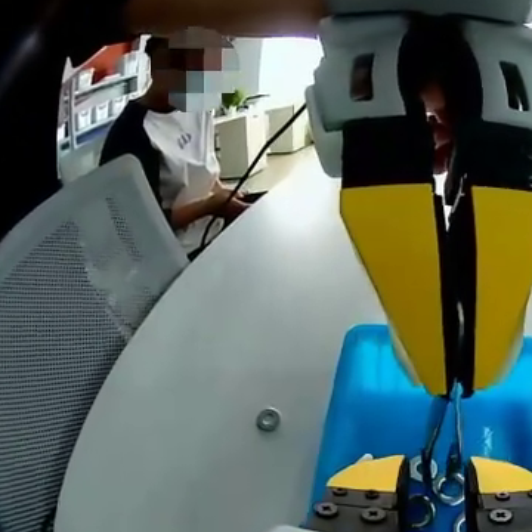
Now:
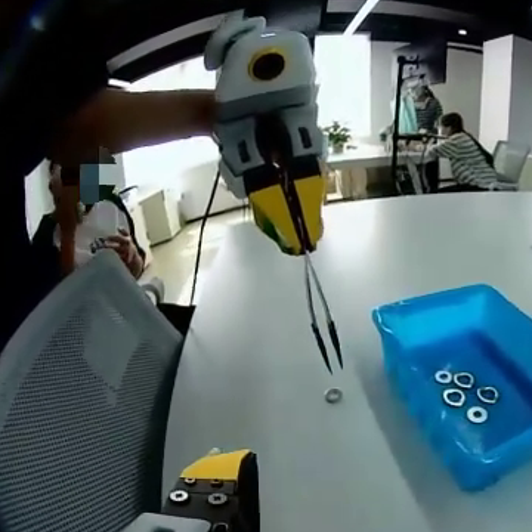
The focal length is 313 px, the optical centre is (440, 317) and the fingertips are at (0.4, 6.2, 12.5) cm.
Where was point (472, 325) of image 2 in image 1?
[521, 396]
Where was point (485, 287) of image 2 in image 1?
out of view
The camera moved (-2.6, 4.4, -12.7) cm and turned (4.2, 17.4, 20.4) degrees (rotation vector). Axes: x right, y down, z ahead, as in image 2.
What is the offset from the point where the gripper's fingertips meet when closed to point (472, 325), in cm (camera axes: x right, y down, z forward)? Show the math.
Match in image 1: (521, 396)
Lens distortion: small
Without the rotation = (521, 396) rotated by (-4.2, -17.4, -20.4) degrees = (452, 400)
Shift in y = 400 - 325 = 75 px
Pixels from centre = 400 - 317 = 83 px
Depth = (focal length * move down - pixels from centre * move ahead) / shift = (313 * 4.4 - 83 * (-12.7)) / 75 = (1377.2 - (-1054.1)) / 75 = 2431.3 / 75 = 32.4 cm
Right of the camera = (x - centre x) * depth / focal length = (472 - 440) * 32.4 / 313 = 3.3 cm
Down from the camera = (y - centre y) * depth / focal length = (325 - 317) * 32.4 / 313 = 0.8 cm
From the fingertips = (right, down, depth) - fingertips = (3.3, 0.8, 32.4) - (0.4, 6.2, 12.5) = (2.9, -5.4, 19.9) cm
Would closing now pinch that exact spot? no
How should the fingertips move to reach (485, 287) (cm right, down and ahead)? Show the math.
Match in image 1: out of view, so can't triangulate
Depth by eye ≈ 30.8 cm
Right of the camera = (x - centre x) * depth / focal length = (485 - 440) * 30.8 / 313 = 4.4 cm
Down from the camera = (y - centre y) * depth / focal length = (287 - 317) * 30.8 / 313 = -3.0 cm
From the fingertips = (right, down, depth) - fingertips = (4.4, -3.0, 30.8) - (0.4, 6.2, 12.5) = (4.0, -9.2, 18.3) cm
Would closing now pinch that exact spot? no
